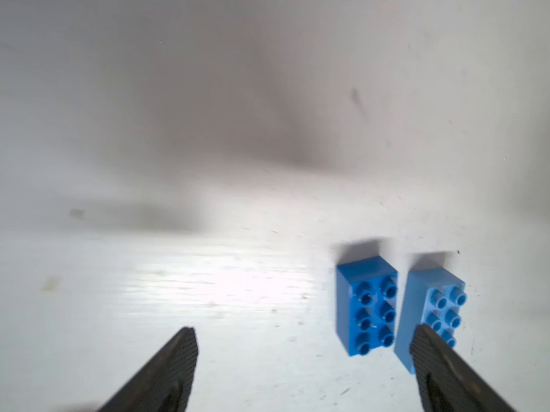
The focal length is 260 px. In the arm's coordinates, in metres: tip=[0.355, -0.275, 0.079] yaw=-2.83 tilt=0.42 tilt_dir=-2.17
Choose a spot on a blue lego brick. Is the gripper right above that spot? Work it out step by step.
Blue lego brick: pixel (368, 277)
Where the gripper would land: (269, 267)
Offset right in the image: about 0.052 m
Offset up in the image: about -0.006 m
Image right, in the arm's axes = (cos(yaw), sin(yaw)) = (cos(-2.83), sin(-2.83)) = (-0.952, -0.307)
Image up, in the arm's axes = (-sin(yaw), cos(yaw)) = (0.307, -0.952)
Move = offset right * image right + offset up * image up = 0.052 * (-0.952, -0.307) + (-0.006) * (0.307, -0.952) = (-0.051, -0.010) m
Target = tip + move = (0.355, -0.275) + (-0.051, -0.010) = (0.304, -0.285) m
Length of the move = sqrt((-0.051)^2 + (-0.010)^2) = 0.052 m
Lined up (within 0.02 m)? 0.052 >= 0.02, so no
